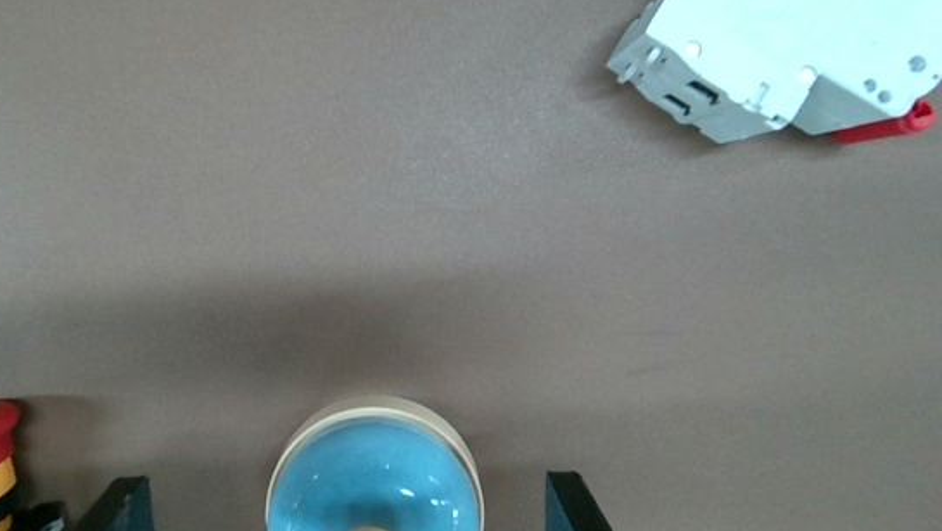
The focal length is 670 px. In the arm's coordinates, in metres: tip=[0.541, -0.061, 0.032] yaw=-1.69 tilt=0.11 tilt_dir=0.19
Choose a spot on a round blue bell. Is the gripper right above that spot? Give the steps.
Round blue bell: at (374, 521)
Spot straight below the gripper: (351, 475)
Error right in the image ≈ 0.006 m
Error up in the image ≈ -0.010 m
Image right, in the arm's axes = (cos(yaw), sin(yaw)) = (cos(-1.69), sin(-1.69)) = (-0.119, -0.993)
Image up, in the arm's axes = (-sin(yaw), cos(yaw)) = (0.993, -0.119)
Move = error right * image right + error up * image up = 0.006 * (-0.119, -0.993) + (-0.010) * (0.993, -0.119) = (-0.011, -0.005) m
New position = tip + move = (0.541, -0.061) + (-0.011, -0.005) = (0.530, -0.066) m
Length of the move = sqrt((-0.011)^2 + (-0.005)^2) = 0.012 m
Lined up (within 0.02 m)? 0.012 < 0.02, so yes
